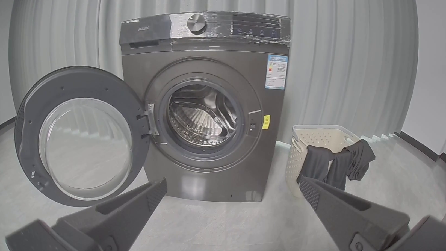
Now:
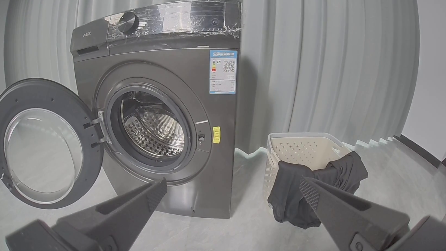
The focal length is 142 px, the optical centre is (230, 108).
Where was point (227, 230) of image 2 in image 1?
[260, 212]
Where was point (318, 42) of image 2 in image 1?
[330, 46]
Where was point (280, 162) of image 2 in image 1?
[309, 146]
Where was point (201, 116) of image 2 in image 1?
[255, 106]
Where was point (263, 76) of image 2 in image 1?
hidden
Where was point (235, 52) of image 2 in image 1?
[286, 57]
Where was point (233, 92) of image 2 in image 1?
[282, 88]
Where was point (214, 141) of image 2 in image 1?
[263, 127]
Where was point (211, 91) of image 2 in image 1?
[266, 86]
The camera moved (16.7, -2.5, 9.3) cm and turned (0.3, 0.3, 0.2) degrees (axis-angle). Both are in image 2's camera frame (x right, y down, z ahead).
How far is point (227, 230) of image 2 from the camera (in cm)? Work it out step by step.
In image 1: (260, 212)
Lens distortion: too large to triangulate
Depth by eye ≈ 52.0 cm
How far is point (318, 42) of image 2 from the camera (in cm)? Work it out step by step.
In image 1: (330, 46)
Lens distortion: too large to triangulate
Depth by eye ≈ 80.5 cm
